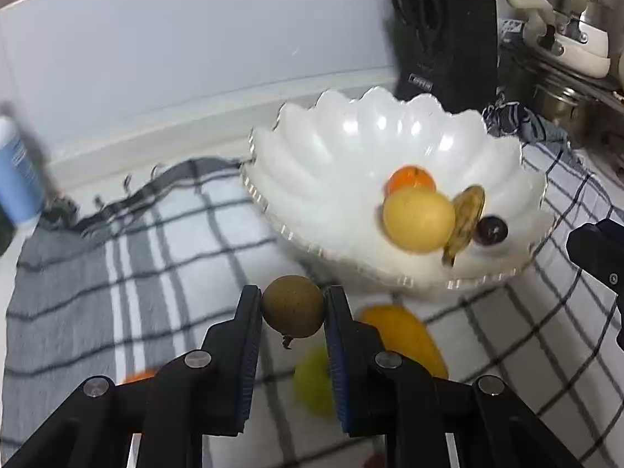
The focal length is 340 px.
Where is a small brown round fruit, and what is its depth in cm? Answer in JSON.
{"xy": [291, 299], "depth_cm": 11.0}
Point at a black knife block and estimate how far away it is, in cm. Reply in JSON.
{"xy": [457, 71], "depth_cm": 38.3}
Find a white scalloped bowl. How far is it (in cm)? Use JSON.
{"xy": [316, 174], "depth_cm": 36.0}
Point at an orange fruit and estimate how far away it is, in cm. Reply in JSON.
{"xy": [411, 176], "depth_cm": 30.1}
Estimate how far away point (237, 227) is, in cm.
32.0
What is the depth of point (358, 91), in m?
0.478
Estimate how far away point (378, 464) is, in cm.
15.3
